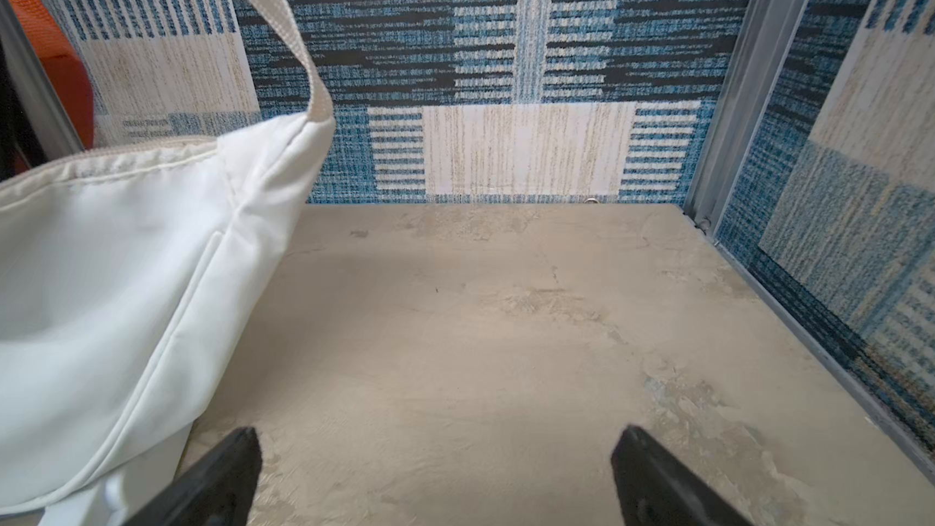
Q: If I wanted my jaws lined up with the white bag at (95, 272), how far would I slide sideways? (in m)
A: Left: 0.137 m.
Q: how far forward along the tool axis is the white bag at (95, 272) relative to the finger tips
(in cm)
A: 6.2 cm.
